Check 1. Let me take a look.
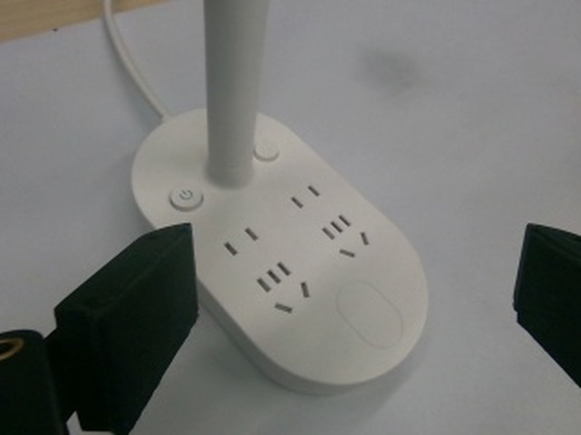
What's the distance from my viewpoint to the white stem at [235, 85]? 6.1 in
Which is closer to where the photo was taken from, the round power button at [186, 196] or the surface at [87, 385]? The surface at [87, 385]
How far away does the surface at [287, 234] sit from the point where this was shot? 7.9 in
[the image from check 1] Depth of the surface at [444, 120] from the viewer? 12.2 in
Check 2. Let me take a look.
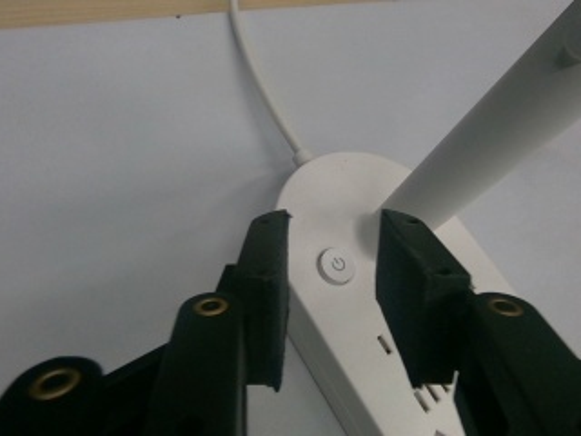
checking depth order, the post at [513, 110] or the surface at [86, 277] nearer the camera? The post at [513, 110]
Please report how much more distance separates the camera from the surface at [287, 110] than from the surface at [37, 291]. 3.4 in
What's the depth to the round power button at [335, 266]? 6.3 in
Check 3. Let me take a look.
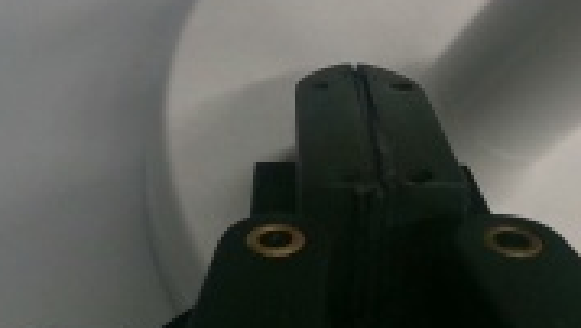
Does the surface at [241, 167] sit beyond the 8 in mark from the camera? No
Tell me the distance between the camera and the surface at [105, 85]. 5.5 in
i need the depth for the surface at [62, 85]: 5.4 in
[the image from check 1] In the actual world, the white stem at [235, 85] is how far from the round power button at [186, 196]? 2.7 in
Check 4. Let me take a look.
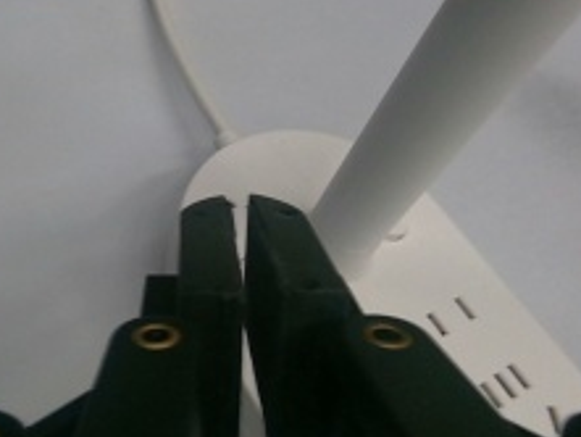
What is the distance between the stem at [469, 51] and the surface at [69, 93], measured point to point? 6.7 in
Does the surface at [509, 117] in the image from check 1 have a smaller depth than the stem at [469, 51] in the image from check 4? No
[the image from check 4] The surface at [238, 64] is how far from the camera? 10.6 in
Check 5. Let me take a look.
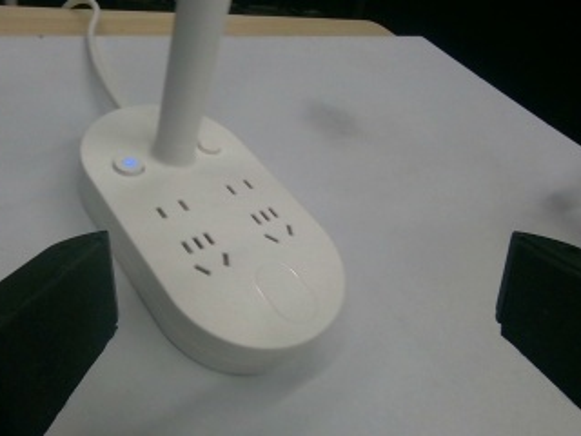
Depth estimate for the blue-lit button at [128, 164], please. 8.0 in
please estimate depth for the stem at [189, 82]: 7.2 in
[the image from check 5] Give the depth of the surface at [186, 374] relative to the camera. 6.9 in
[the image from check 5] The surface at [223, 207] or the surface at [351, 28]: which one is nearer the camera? The surface at [223, 207]
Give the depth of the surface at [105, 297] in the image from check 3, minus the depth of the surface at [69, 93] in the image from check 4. -4.0 in
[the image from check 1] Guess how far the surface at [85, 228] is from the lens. 8.6 in
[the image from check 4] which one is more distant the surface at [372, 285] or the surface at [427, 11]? The surface at [427, 11]
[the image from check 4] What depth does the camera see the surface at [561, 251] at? 10.5 in
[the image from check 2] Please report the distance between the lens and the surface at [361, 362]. 5.8 in
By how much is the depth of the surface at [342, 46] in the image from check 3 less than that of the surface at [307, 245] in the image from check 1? 3.0 in
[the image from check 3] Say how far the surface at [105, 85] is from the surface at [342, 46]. 2.0 in
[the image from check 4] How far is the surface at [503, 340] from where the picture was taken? 7.5 in
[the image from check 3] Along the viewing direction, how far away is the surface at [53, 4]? 5.6 in
